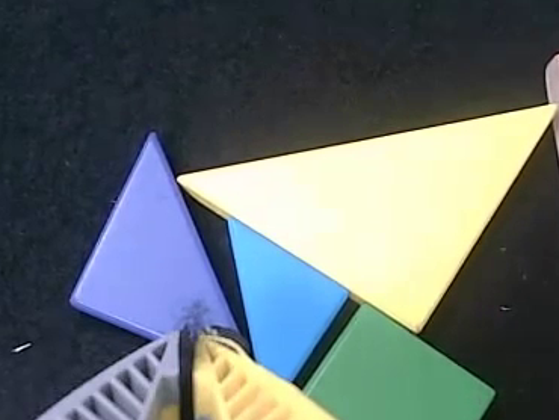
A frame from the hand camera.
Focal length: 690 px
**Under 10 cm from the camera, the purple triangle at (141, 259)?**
No.

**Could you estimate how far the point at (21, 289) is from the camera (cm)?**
17.0 cm.

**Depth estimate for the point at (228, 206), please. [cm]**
16.6 cm.

